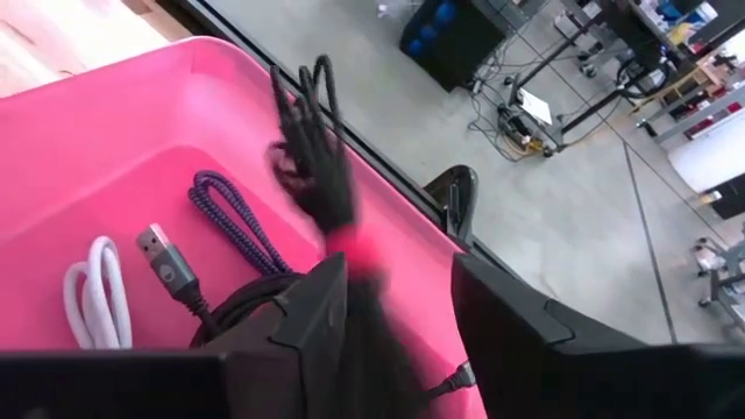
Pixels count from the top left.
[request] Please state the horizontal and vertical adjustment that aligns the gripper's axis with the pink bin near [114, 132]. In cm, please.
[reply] 12.3 centimetres to the left / 2.9 centimetres up.
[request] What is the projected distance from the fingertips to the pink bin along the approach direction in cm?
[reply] 7.0 centimetres.
